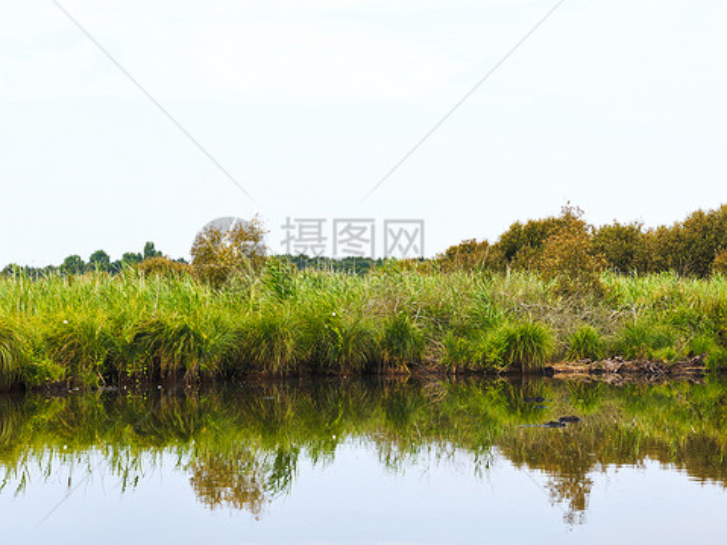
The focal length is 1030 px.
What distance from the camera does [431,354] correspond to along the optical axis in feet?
58.4

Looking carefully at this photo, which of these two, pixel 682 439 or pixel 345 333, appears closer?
pixel 682 439

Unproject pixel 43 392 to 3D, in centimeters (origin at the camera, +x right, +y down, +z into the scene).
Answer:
(-447, 167, 1416)

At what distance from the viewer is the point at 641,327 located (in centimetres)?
1937

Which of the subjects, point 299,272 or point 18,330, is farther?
point 299,272

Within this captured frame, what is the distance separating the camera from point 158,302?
53.1 feet

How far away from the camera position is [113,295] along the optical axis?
53.5ft

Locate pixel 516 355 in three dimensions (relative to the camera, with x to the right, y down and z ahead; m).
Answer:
(2.59, 1.41, 17.63)

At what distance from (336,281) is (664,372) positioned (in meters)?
6.03

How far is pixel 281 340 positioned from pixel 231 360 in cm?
84

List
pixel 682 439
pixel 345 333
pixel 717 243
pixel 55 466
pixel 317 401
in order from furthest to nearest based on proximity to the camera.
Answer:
1. pixel 717 243
2. pixel 345 333
3. pixel 317 401
4. pixel 682 439
5. pixel 55 466

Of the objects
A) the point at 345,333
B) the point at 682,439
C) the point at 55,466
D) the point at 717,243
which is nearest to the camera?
the point at 55,466

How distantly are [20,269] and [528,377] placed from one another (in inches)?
350

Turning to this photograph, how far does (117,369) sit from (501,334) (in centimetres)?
638

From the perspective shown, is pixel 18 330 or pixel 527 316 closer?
pixel 18 330

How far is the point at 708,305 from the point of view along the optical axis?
20.8m

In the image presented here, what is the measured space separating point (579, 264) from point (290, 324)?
7.09 metres

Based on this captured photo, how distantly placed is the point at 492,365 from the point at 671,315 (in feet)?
15.6

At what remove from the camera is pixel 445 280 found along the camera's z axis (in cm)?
1922

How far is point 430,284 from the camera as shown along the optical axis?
1883cm

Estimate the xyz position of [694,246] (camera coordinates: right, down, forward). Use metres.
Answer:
(12.50, -0.98, 39.66)

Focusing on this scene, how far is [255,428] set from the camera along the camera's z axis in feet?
36.1

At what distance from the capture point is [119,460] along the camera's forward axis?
29.8 ft
